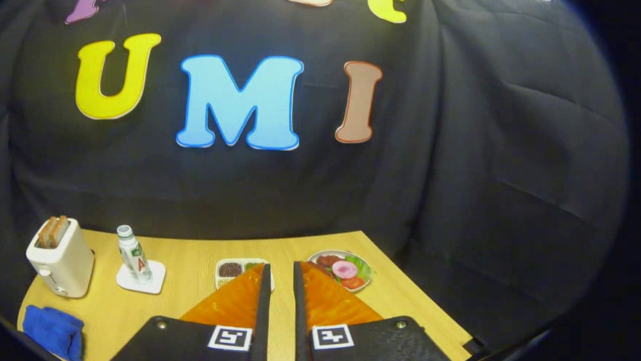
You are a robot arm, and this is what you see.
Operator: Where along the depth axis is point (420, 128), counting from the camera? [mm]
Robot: Roughly 766 mm.
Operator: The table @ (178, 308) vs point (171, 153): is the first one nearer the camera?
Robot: yes
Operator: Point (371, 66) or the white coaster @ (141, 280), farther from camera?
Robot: That would be point (371, 66).
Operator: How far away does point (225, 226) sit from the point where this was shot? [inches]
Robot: That's 26.7 in.
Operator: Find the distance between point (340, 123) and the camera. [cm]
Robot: 66.9 cm.
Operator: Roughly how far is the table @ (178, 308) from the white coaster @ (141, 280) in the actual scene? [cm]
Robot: approx 13.3 cm
